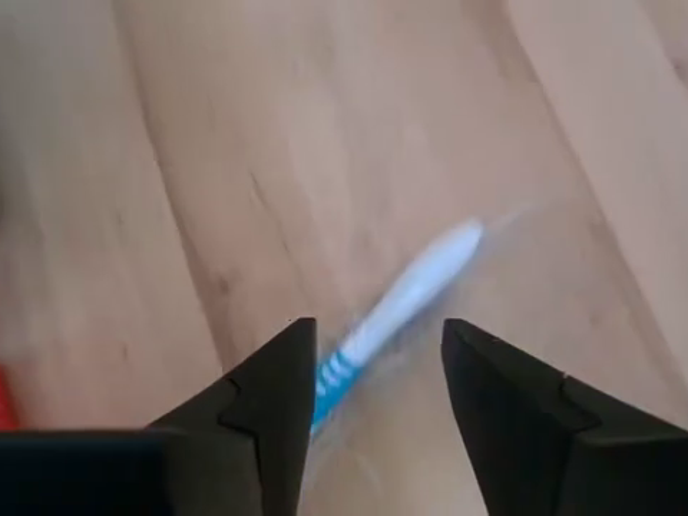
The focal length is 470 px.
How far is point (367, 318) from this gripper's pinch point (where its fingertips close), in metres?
0.037

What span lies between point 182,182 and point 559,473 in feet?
0.479

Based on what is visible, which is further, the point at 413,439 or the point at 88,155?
the point at 88,155

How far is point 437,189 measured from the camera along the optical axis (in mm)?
161

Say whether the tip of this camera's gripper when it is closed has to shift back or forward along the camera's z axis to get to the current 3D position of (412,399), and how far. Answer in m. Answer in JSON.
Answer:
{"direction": "forward", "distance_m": 0.039}

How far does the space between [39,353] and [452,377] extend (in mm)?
139

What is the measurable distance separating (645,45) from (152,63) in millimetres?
182

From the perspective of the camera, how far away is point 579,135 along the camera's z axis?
0.163 metres

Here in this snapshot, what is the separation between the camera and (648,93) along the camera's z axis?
165 millimetres

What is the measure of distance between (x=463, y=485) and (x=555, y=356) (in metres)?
0.050

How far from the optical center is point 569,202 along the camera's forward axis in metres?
0.159

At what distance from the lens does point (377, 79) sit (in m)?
0.170

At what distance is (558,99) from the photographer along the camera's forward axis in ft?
0.544

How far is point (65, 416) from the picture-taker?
0.151 metres

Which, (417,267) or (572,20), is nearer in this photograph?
(417,267)

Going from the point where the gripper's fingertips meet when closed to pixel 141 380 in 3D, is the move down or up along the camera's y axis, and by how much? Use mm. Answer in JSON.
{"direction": "down", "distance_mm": 21}

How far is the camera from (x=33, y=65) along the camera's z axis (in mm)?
177

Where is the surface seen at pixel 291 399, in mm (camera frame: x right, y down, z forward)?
(-9, 24, 78)

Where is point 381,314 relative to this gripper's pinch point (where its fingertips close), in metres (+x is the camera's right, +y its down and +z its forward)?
(0.003, -0.002, 0.036)

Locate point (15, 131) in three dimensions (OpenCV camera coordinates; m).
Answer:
(-0.123, -0.047, 0.172)

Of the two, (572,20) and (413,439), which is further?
(572,20)

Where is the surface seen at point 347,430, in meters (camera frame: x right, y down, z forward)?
(0.001, 0.055, 0.147)

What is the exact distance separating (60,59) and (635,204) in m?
0.217

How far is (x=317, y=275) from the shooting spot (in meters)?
0.157

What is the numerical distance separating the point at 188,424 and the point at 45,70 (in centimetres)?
17.6
